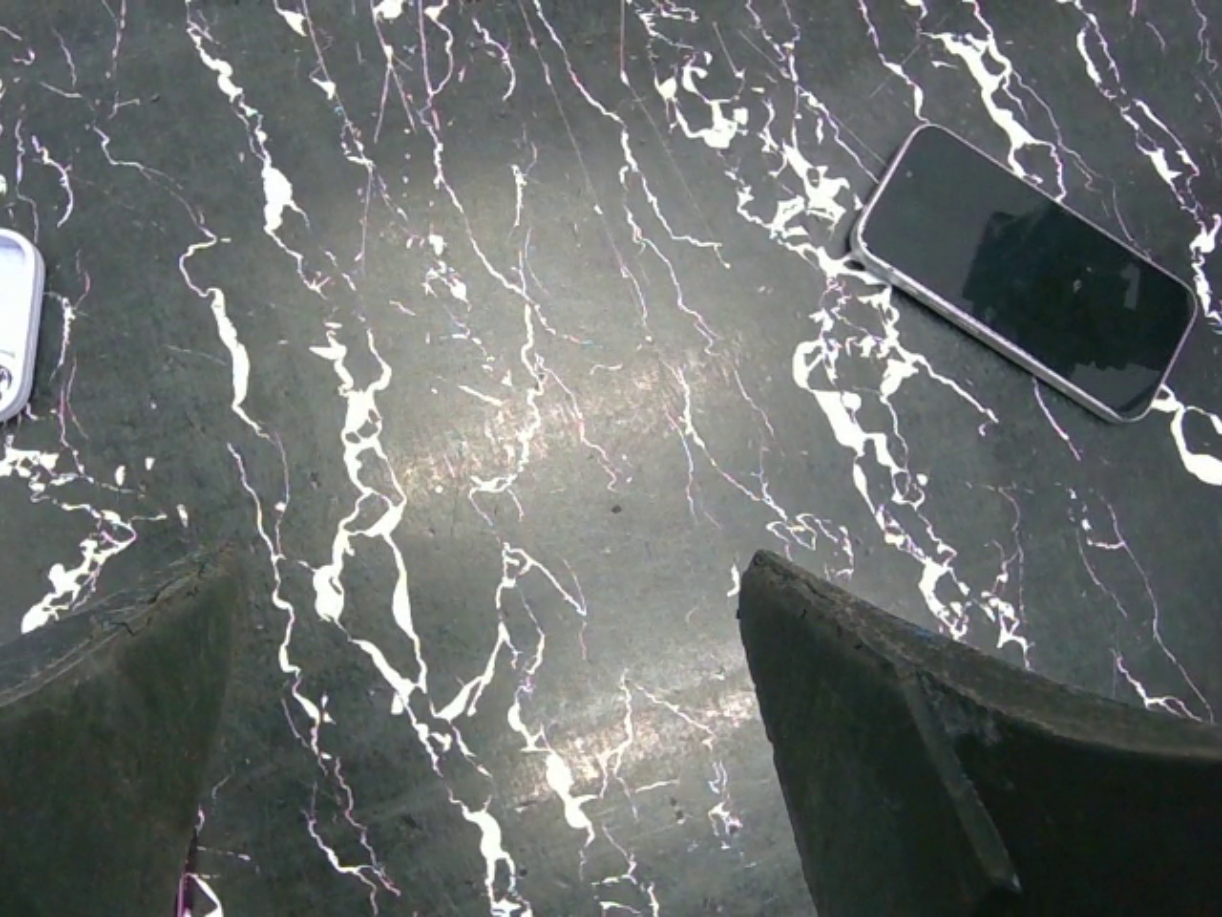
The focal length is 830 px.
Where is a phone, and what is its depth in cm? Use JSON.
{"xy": [967, 237], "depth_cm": 34.7}
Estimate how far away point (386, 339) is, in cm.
33.1
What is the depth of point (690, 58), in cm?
36.0
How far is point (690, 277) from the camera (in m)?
0.345
